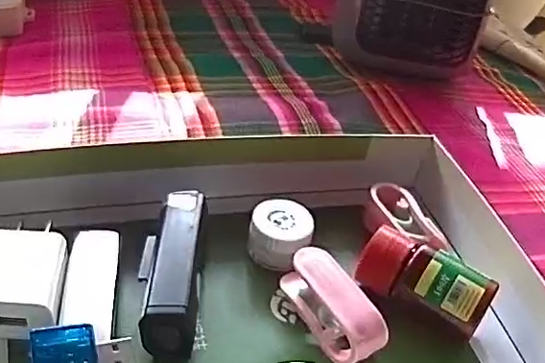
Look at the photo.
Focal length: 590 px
Shove the white cap at (281, 228) away from the red-lidded spice jar: does it go left or right in this picture? Left
If a scanner moves across this frame right to left, which of the red-lidded spice jar or the white cap at (281, 228) gets scanned earlier? The red-lidded spice jar
